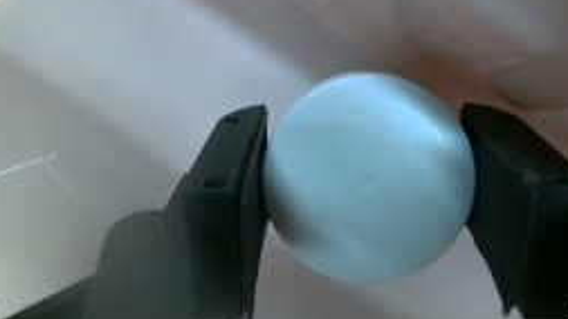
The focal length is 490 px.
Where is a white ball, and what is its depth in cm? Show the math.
Pixel: (369, 156)
Edge pixels: (294, 105), (442, 252)
Size in the image = sqrt((442 - 294)^2 + (252 - 105)^2) = 209 px
Physical size: about 3.6 cm
Depth = focal length * physical size / size in the image = 490 * 3.6 / 209 = 8.4 cm
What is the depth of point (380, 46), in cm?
14.2
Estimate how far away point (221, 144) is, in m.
0.088
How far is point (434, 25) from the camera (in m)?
0.142
